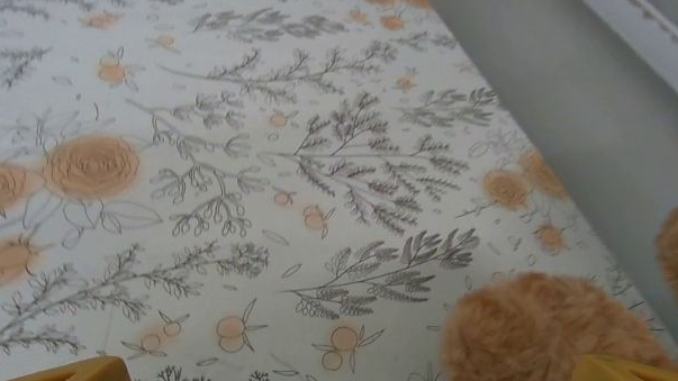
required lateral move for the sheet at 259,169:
left
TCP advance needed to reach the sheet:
14.9 cm
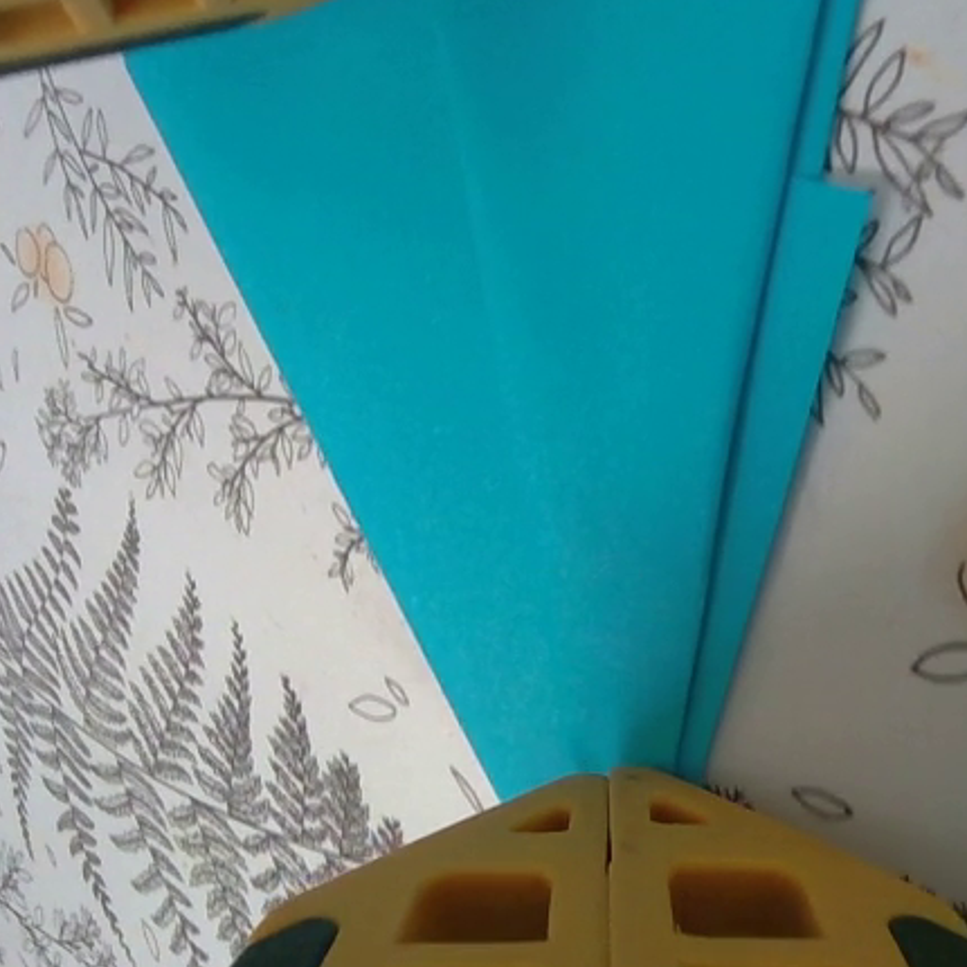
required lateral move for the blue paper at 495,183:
left
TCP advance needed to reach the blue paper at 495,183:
2.4 cm
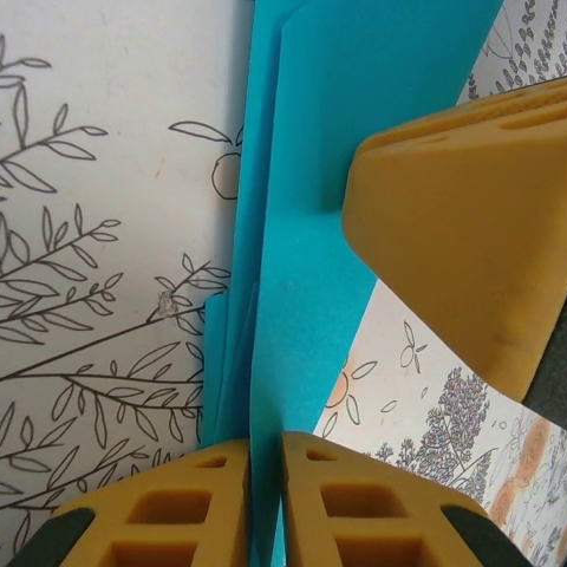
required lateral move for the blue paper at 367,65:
right
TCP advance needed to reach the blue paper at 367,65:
2.7 cm
